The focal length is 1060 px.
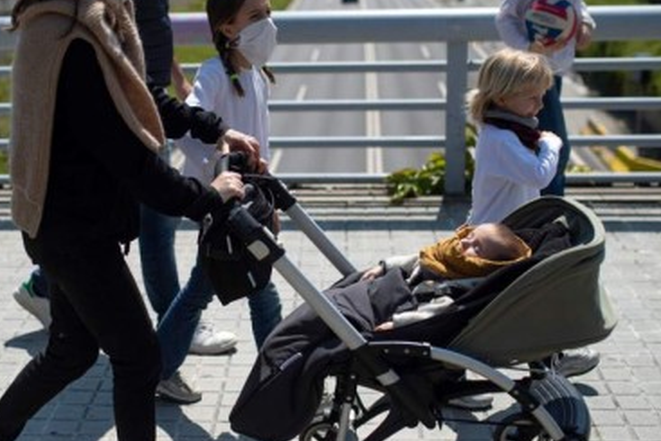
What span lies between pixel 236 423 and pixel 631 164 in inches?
615

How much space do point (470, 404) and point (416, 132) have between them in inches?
1545

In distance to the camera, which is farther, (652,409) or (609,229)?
(609,229)

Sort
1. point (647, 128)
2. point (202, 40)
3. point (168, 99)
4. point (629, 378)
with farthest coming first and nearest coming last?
point (647, 128)
point (202, 40)
point (629, 378)
point (168, 99)

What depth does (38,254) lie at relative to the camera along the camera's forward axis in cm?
337

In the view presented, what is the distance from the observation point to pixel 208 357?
16.7ft

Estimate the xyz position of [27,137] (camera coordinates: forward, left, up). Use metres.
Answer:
(3.17, 0.92, 0.25)

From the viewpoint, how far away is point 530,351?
11.1 ft

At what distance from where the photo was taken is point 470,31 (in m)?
6.88

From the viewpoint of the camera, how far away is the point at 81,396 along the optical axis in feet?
15.3

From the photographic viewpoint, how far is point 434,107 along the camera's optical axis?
7.30m

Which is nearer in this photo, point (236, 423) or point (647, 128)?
point (236, 423)

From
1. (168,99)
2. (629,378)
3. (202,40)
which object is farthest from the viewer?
(202,40)

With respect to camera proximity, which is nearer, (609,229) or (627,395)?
(627,395)

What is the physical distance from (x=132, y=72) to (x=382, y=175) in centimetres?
463

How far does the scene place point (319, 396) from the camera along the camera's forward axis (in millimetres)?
3412

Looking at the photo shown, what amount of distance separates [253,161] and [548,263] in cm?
115

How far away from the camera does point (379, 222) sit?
7019 millimetres

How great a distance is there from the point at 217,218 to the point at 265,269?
218mm

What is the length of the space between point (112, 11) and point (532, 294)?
1562 mm

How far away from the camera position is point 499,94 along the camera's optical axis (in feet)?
13.1

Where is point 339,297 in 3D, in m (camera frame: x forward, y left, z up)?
(3.64, -0.03, -0.26)

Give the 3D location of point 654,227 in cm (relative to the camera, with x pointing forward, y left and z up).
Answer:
(689, -204, -4)
